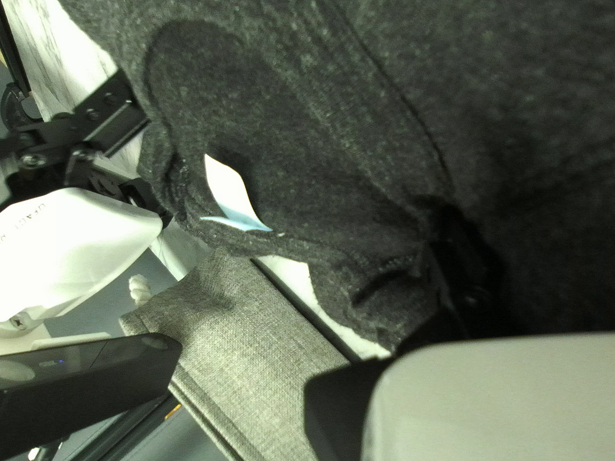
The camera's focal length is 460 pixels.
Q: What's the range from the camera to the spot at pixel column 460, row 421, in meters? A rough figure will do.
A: 0.06 m
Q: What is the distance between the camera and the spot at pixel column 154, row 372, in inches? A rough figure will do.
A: 12 in
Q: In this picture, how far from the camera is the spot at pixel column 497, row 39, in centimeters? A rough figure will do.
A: 9 cm
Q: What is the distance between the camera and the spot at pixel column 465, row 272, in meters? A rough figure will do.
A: 0.12 m
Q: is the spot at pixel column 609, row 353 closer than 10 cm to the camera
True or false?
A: true
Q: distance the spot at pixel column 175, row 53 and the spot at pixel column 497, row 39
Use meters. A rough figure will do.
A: 0.09 m
